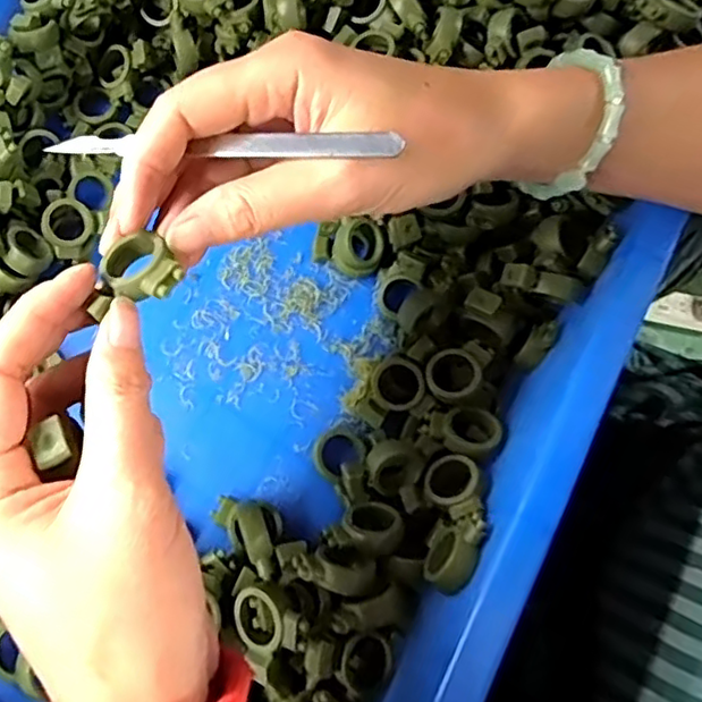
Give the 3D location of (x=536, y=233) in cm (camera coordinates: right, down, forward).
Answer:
(9.0, -6.4, 37.1)

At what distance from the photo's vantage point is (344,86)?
22.3 centimetres

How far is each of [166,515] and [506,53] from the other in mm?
293

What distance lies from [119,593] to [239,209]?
4.83 inches

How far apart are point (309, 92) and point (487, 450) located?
0.193m

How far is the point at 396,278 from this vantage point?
38.2cm

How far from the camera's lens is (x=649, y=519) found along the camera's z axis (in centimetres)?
39.9

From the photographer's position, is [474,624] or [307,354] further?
[307,354]

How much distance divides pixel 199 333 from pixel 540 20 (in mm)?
247

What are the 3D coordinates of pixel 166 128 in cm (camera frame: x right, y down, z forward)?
(-6.4, -7.6, 21.8)

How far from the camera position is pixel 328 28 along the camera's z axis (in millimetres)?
364

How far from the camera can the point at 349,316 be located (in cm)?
38.3

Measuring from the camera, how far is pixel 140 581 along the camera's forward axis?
190 millimetres

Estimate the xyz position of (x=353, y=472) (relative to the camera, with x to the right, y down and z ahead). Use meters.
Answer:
(-0.003, 0.054, 0.340)

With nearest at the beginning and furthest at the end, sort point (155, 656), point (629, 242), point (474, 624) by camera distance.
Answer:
1. point (155, 656)
2. point (474, 624)
3. point (629, 242)

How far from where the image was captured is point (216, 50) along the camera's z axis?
365mm

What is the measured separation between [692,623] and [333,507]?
15.7 cm

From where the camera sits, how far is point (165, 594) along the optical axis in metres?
0.196

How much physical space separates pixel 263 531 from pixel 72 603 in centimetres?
14.0

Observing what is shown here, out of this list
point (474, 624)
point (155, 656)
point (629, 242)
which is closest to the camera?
point (155, 656)

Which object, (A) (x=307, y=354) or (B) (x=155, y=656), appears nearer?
(B) (x=155, y=656)

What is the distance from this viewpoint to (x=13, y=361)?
0.203m
